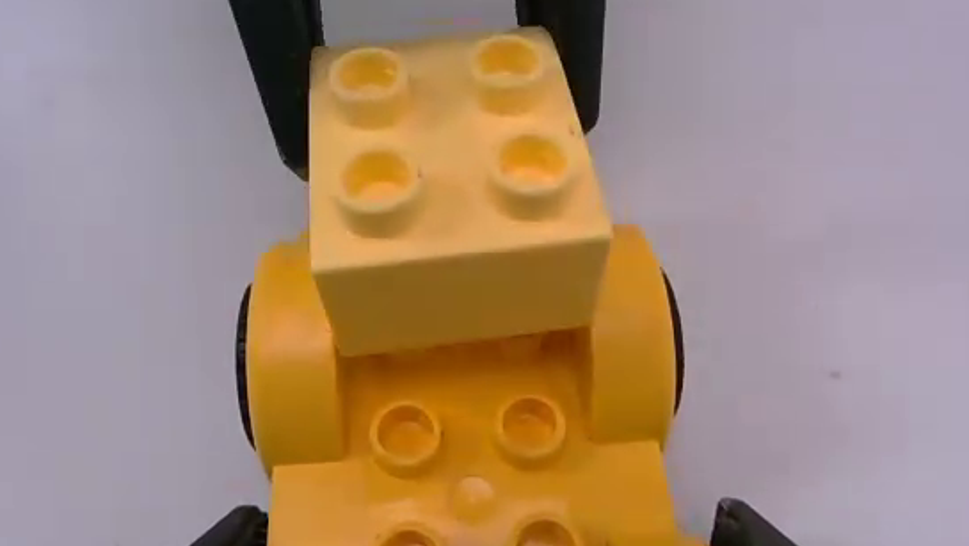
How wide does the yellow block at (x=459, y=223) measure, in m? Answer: roughly 0.031 m
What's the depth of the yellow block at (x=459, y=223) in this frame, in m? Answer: roughly 0.075 m
